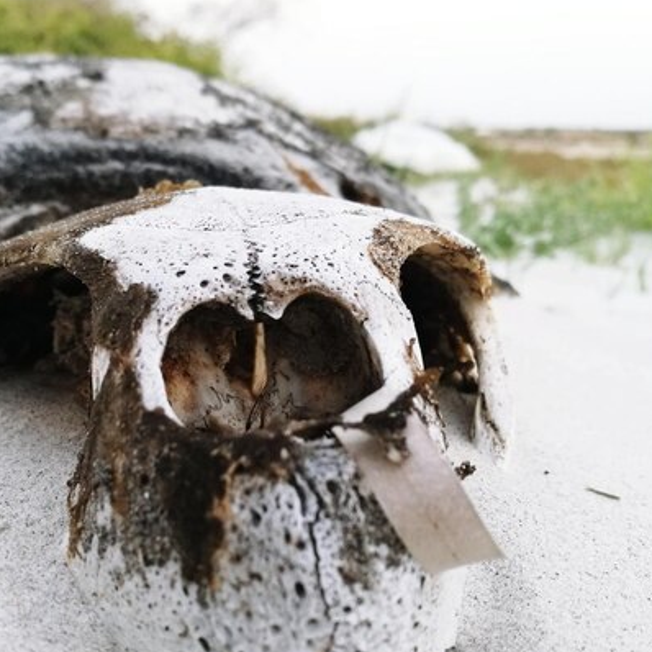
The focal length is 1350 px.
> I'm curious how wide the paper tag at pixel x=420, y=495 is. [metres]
0.020 m or so.
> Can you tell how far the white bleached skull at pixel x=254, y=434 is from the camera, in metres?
It's roughly 0.341 m from the lens.
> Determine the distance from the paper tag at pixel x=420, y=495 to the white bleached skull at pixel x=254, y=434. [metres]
Best guess: 0.044 m.
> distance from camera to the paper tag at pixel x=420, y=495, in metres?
Looks like 0.341 m.
